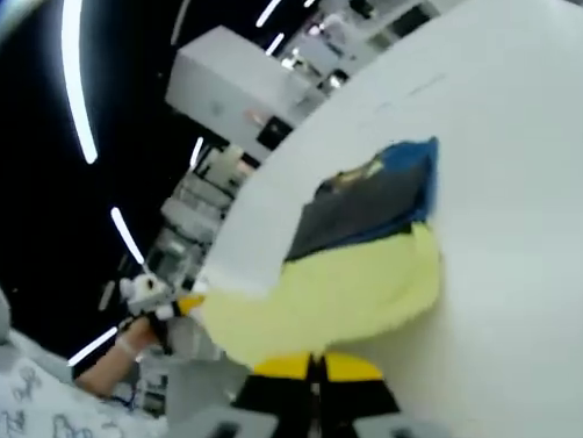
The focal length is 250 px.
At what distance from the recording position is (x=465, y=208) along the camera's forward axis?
0.679ft

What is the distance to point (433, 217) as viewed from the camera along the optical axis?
24.0 centimetres

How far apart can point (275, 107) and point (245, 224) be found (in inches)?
85.10

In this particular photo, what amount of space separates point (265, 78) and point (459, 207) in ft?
10.496

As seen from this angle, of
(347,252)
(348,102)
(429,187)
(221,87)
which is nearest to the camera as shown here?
(429,187)

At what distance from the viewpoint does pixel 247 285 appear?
25.15 inches

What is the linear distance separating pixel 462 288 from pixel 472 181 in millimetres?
124

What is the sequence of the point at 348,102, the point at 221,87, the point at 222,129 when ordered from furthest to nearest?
the point at 222,129, the point at 221,87, the point at 348,102

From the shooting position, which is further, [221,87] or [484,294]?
[221,87]

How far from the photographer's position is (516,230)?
0.470ft

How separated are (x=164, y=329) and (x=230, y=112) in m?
3.045

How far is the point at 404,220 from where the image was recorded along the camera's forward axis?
262 millimetres

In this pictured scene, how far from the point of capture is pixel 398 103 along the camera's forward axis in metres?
0.468

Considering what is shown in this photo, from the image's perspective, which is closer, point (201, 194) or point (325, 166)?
point (325, 166)

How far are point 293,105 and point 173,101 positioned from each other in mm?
1786

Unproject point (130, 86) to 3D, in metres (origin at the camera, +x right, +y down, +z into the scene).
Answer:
(-2.290, -1.896, 2.494)

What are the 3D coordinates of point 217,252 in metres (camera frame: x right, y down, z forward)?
(-0.440, 0.194, 1.391)

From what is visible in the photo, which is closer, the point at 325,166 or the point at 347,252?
the point at 347,252

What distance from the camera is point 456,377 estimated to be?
12.5 centimetres

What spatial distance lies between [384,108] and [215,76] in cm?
276.2

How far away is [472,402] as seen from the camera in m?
0.100

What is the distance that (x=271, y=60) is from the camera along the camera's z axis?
2.920 metres

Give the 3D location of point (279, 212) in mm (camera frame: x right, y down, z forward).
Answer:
(-38, -21, 753)
